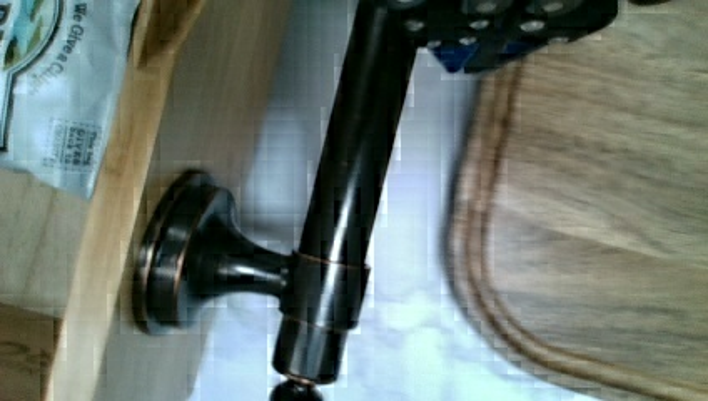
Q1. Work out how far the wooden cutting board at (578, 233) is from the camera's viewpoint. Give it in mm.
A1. 223

